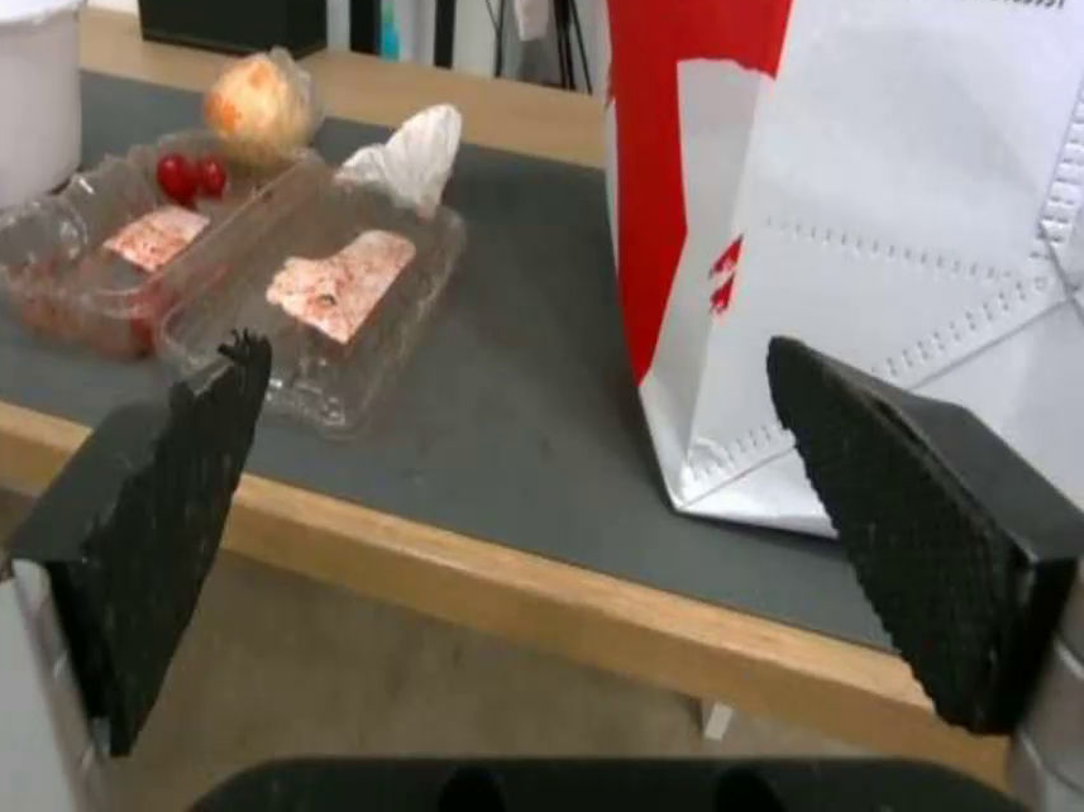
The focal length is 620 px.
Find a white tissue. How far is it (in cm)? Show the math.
Position in the image: (411, 165)
Opposite edges: (388, 189), (426, 108)
Size in pixels = √((426 − 388)² + (189 − 108)²) = 89 px
Physical size ≈ 7.3 cm
Distance = focal length × physical size ÷ size in pixels = 620 × 7.3 ÷ 89 = 50.9 cm
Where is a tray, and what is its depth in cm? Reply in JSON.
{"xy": [41, 253], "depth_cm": 31.9}
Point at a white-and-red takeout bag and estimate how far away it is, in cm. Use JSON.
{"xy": [845, 105], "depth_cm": 20.4}
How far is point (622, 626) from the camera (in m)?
0.24
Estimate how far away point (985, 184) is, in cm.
20.1
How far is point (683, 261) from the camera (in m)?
0.24
